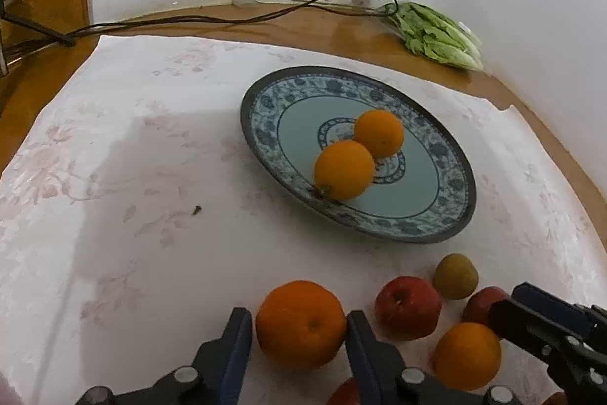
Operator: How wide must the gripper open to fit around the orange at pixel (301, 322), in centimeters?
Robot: 3.4 centimetres
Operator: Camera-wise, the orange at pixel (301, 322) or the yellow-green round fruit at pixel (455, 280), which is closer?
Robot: the orange
